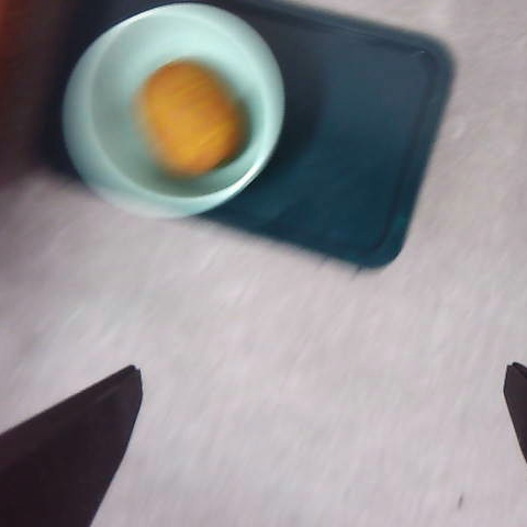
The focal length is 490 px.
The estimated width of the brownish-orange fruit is 6.2 cm.
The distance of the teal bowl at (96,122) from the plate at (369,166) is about 17.5 cm.
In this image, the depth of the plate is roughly 33.8 cm.
